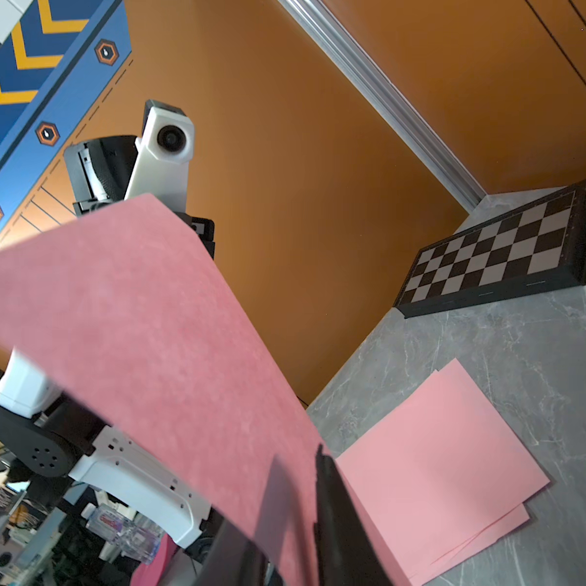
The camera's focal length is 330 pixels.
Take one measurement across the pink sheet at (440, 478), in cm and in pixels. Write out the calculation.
Physical span ~ 20.3 cm
Endpoints: (389, 414), (482, 531)
Span in pixels = sqrt((482 - 389)**2 + (531 - 414)**2) = 149 px
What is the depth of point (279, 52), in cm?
70.2
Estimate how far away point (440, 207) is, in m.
0.80
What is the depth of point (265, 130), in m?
0.72
